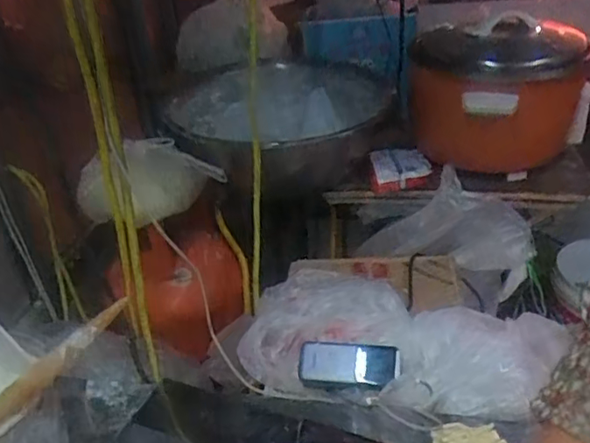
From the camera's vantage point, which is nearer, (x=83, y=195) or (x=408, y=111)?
(x=83, y=195)

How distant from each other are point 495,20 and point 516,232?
1.260ft

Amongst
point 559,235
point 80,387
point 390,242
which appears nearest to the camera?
point 80,387

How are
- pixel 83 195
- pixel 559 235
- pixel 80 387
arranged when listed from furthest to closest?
1. pixel 559 235
2. pixel 83 195
3. pixel 80 387

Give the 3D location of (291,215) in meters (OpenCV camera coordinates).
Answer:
(-0.007, -0.012, 1.197)

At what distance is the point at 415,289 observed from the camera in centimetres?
94.6

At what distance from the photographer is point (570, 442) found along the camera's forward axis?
1.056 feet

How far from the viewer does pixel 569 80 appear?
1062mm

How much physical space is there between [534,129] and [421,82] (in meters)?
0.247

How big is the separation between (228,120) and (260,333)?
1.806ft

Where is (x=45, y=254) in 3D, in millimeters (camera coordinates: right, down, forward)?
(-463, 61, 1035)

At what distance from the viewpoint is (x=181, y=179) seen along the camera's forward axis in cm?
100.1

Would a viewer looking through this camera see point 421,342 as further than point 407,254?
No

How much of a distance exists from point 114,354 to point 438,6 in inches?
31.48

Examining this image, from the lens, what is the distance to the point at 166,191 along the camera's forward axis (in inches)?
39.24

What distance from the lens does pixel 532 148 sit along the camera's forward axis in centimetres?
112.2

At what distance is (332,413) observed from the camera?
646mm

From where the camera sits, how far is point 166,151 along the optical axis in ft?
3.090

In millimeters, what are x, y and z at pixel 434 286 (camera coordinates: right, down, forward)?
(238, 111, 952)

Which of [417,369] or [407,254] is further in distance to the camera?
[407,254]

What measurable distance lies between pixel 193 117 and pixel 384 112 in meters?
0.381

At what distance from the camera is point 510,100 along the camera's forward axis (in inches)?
35.61

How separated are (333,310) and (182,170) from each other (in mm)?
393
